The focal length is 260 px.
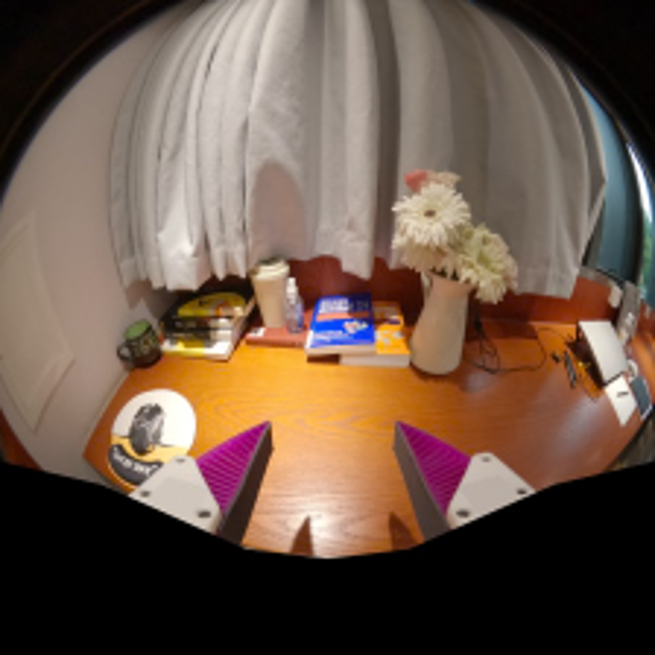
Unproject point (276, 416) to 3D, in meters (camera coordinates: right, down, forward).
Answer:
(-0.095, 0.165, 0.444)

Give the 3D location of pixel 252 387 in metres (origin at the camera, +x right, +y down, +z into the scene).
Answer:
(-0.155, 0.125, 0.503)

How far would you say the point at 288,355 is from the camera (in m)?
0.58

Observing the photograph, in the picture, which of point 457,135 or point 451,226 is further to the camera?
point 457,135

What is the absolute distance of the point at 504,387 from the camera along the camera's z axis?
461 millimetres

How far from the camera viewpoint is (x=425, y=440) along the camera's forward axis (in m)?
0.13

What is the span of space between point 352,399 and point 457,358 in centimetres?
24.5

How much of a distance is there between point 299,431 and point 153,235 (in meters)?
0.48

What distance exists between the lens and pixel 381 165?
42.6cm

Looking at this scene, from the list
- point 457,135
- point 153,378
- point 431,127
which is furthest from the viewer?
point 153,378

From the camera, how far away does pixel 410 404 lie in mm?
453

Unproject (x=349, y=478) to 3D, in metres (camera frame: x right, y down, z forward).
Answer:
(0.033, 0.233, 0.343)

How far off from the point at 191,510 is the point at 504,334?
78.4cm

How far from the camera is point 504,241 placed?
1.512 feet

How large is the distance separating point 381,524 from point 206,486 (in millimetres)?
318

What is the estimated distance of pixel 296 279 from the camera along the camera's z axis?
26.55 inches

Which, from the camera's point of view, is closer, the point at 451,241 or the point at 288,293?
the point at 451,241

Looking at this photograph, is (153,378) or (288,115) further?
(153,378)

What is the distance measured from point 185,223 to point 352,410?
0.48 m

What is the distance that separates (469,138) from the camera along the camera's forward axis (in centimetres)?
39.8

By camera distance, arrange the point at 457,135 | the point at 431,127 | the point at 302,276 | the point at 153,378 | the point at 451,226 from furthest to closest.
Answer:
the point at 302,276
the point at 153,378
the point at 457,135
the point at 431,127
the point at 451,226

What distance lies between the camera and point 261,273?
534mm

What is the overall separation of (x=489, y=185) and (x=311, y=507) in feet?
2.45
